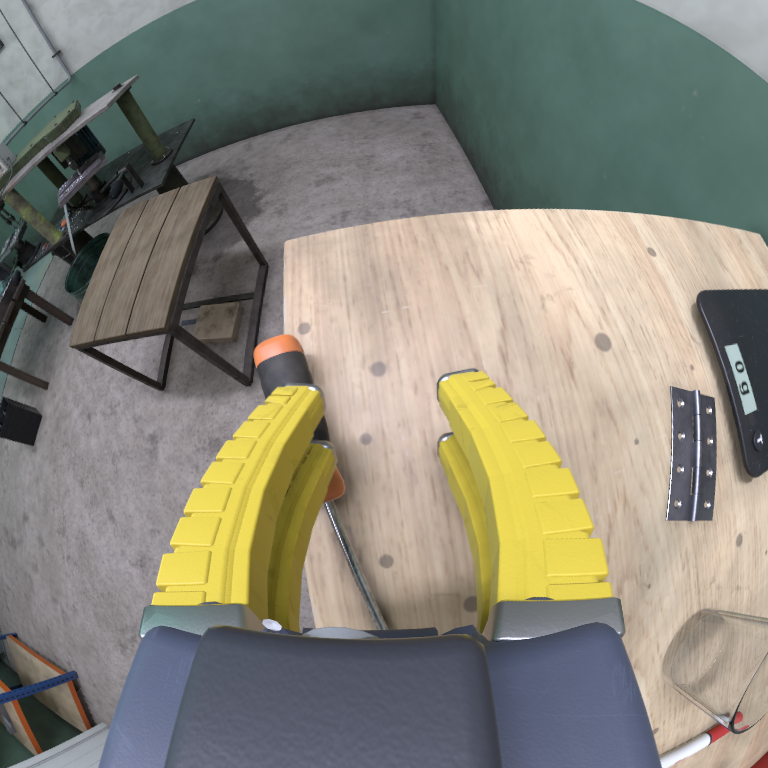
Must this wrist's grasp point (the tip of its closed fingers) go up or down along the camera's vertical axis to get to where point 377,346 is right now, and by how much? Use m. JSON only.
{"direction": "up", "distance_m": 0.043}

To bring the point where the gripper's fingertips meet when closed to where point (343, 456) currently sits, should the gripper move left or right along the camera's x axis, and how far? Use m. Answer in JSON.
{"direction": "left", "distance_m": 0.024}

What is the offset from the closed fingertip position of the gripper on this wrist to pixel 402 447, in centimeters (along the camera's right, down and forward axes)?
(1.1, 1.9, 5.3)

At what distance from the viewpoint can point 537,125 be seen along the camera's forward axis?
2.544 ft

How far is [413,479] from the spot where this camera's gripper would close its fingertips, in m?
0.062

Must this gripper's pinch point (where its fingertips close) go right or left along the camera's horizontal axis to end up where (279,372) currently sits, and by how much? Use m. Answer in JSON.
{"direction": "left", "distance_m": 0.058}

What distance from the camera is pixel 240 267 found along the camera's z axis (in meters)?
1.375

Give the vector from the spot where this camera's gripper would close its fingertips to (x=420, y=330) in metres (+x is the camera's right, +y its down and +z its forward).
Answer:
(0.024, -0.054, 0.075)

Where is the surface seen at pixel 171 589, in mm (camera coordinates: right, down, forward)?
(-46, 45, 54)

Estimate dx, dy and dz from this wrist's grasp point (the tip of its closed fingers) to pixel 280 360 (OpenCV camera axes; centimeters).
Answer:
(-5.8, -3.2, 3.8)

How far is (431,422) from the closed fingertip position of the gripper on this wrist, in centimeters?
6.3

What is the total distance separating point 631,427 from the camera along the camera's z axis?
18.8 cm

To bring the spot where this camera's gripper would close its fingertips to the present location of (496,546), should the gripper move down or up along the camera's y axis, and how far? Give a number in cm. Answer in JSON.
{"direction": "down", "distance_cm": 1.8}

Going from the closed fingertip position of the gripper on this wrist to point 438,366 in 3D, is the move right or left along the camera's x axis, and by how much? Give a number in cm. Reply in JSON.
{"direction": "right", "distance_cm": 3.5}

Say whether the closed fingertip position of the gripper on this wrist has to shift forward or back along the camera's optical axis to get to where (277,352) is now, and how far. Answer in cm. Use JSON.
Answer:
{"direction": "forward", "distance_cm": 3.9}

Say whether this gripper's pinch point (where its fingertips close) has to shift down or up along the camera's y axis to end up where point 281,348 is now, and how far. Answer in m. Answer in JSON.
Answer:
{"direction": "up", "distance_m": 0.039}

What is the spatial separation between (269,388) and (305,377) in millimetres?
21

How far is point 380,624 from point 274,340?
176 millimetres

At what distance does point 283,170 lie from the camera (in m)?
1.576
